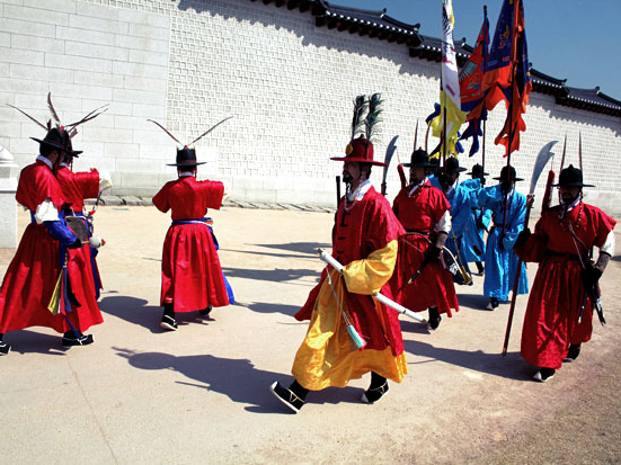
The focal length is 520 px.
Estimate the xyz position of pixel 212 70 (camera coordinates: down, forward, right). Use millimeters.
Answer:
(-4404, 14175, -2663)

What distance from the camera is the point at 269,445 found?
300 cm

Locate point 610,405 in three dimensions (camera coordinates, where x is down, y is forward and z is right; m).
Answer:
(1.24, 3.82, 2.15)

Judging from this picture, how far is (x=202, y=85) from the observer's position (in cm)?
1407

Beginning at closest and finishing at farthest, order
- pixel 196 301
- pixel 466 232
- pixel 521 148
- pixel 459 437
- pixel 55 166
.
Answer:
pixel 459 437, pixel 55 166, pixel 196 301, pixel 466 232, pixel 521 148

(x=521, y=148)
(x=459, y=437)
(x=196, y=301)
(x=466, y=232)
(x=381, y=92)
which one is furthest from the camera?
(x=521, y=148)

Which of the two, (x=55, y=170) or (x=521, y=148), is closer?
(x=55, y=170)

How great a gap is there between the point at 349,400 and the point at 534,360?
161 cm

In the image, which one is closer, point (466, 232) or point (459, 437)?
point (459, 437)

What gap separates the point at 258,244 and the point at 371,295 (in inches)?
246

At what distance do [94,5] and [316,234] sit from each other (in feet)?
25.3

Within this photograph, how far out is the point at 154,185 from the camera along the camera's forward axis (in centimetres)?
1361

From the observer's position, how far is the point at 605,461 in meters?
3.07

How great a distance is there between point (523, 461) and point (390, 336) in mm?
1028

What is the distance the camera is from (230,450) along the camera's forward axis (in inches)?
115

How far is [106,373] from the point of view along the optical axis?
149 inches

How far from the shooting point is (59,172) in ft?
14.4

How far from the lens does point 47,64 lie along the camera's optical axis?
12.1 metres

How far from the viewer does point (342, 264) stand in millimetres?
3552

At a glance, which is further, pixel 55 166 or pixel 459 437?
pixel 55 166

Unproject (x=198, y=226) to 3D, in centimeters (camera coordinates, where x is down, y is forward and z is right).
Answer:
(-6, 511, -109)

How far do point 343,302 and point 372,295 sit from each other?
0.25 m

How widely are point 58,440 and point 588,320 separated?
13.4ft
